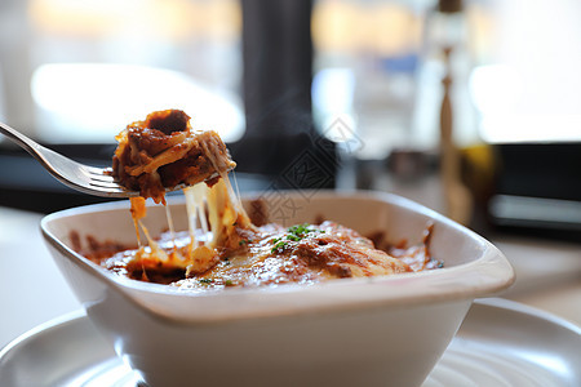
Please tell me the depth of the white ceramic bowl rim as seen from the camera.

29.5cm

